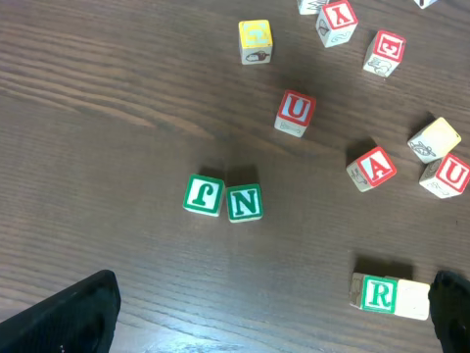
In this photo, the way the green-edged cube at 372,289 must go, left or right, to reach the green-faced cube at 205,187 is left.
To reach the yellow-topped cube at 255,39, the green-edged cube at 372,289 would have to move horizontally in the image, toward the left.
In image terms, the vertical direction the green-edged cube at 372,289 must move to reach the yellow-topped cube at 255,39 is up.
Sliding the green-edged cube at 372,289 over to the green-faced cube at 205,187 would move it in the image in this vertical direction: up.
